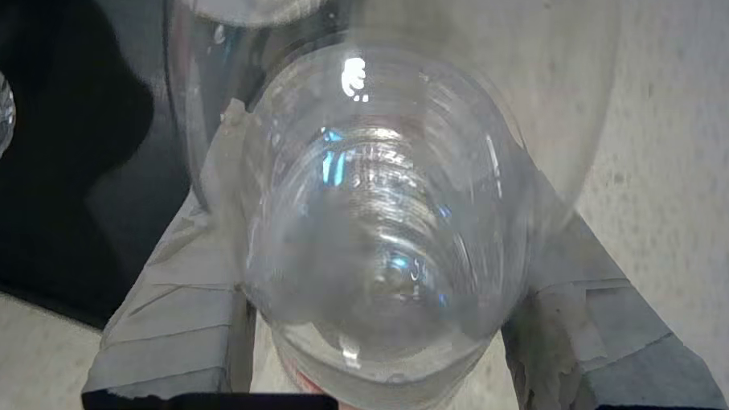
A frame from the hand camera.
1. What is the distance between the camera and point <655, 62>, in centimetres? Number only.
22.6
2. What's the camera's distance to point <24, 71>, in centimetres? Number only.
22.1
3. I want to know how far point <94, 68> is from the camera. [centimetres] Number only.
22.2
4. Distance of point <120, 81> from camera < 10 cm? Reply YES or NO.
NO.
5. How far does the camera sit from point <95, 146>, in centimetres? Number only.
21.5
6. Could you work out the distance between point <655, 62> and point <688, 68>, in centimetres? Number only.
1.3
